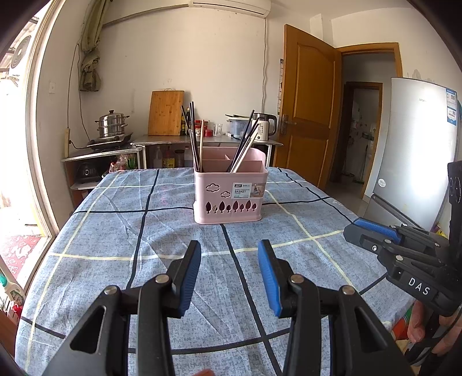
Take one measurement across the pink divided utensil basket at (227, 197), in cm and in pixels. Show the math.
Physical size ≈ 13.9 cm
Opposite edges: (195, 185), (265, 187)
Size in the image = √((265 − 195)² + (187 − 185)²) = 70 px
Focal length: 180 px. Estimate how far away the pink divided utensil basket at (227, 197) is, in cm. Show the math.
Depth = focal length × physical size / size in the image = 180 × 13.9 / 70 = 35.7 cm
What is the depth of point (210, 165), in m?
0.354
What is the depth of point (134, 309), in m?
0.063
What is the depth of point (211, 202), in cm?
34.7
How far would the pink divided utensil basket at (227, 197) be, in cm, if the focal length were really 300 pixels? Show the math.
Depth = focal length × physical size / size in the image = 300 × 13.9 / 70 = 59.6 cm
